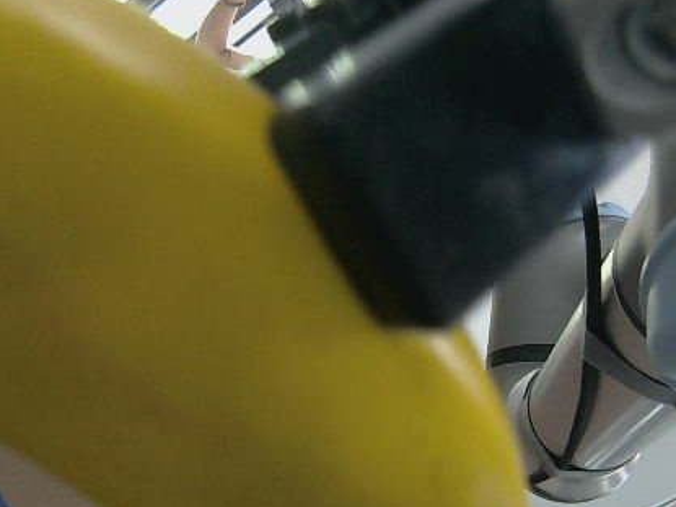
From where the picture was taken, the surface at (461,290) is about 6 centimeters away.
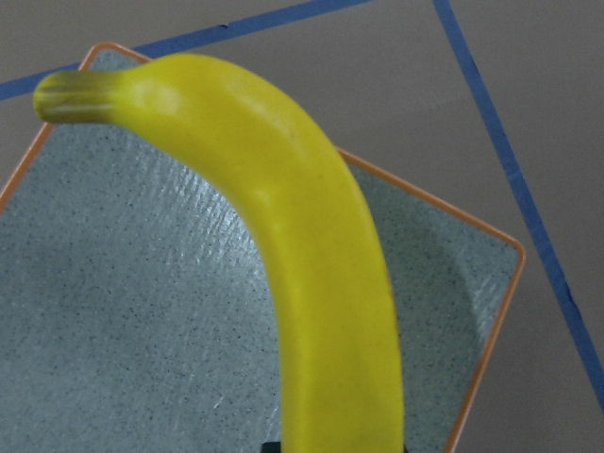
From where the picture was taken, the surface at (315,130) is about 13 centimeters away.
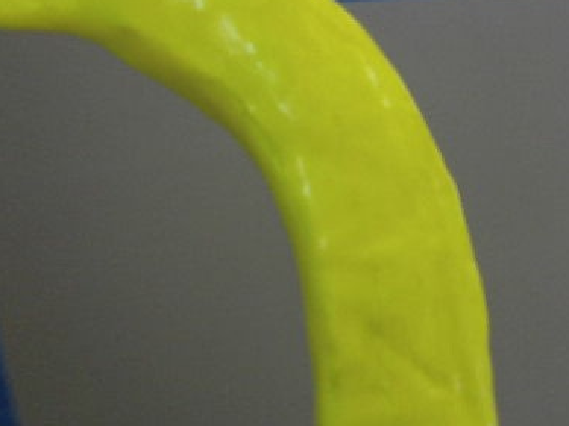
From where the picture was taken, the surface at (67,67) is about 33 centimeters away.
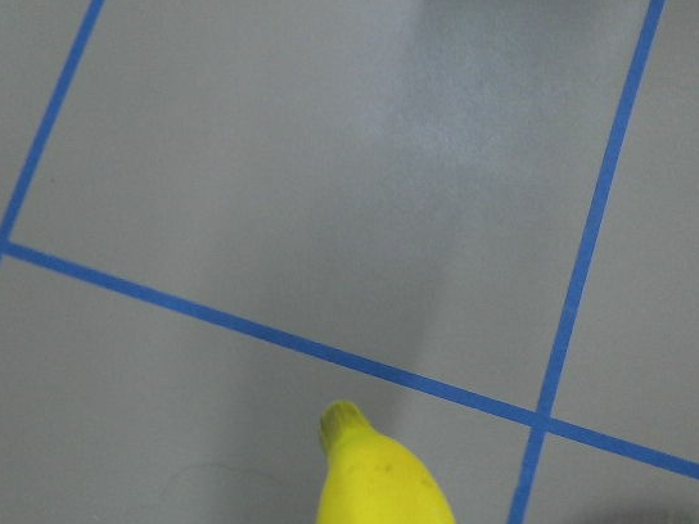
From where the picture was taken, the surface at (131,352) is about 41 centimeters away.
